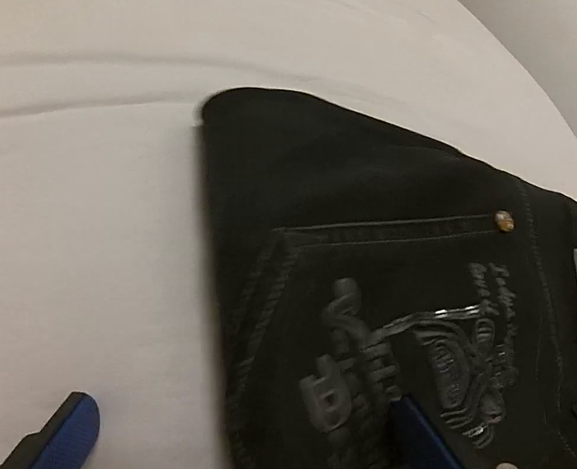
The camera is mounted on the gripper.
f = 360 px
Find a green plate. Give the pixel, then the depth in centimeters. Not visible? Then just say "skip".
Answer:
skip
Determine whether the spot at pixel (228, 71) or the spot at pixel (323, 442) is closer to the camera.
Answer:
The spot at pixel (323, 442)
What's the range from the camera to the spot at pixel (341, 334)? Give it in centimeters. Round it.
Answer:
12 centimeters
